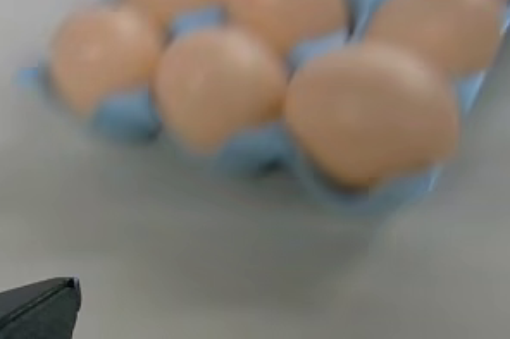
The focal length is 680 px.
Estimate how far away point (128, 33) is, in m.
0.215
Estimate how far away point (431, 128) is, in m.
0.180
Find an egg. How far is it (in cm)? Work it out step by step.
Location: (371, 114)
Edges: (294, 138), (449, 85)
Span in the image = sqrt((449 - 294)**2 + (138 - 85)**2) = 164 px
Actual span ~ 4.5 cm
Depth = focal length * actual span / span in the image = 680 * 4.5 / 164 = 18.7 cm
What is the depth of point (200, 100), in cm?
19.7
